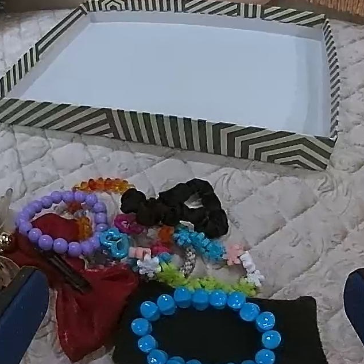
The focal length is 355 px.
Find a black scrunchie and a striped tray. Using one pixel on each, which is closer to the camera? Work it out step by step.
Black scrunchie: at (182, 209), depth ≈ 23.3 cm
Striped tray: at (165, 131), depth ≈ 29.6 cm
Compare the depths: 23.3 < 29.6
Closer to the camera: black scrunchie
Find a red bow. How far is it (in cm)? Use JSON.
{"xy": [96, 309], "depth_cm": 18.5}
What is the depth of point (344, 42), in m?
0.419
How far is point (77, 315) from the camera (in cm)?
18.2
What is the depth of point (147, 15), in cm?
46.2
